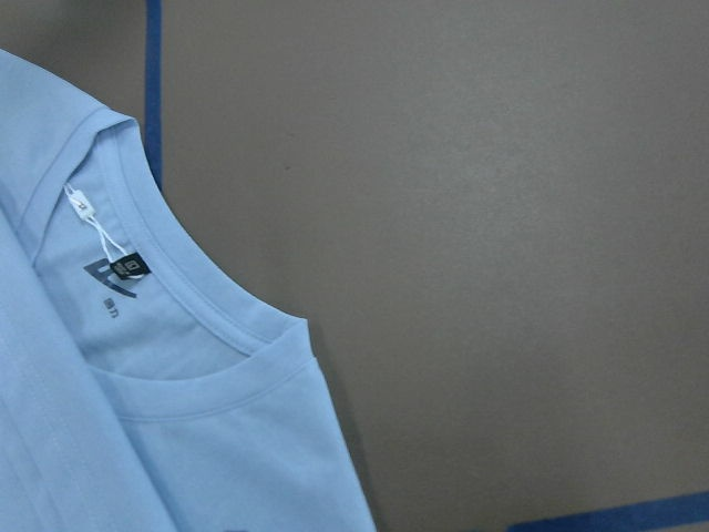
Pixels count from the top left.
Which is nearer in depth, the spot at pixel (453, 375) or the spot at pixel (29, 51)?
The spot at pixel (453, 375).
Which is nearer in depth, the spot at pixel (275, 388) or the spot at pixel (111, 162)?
The spot at pixel (275, 388).
Quick one: depth of the spot at pixel (269, 144)?
11.0 in.
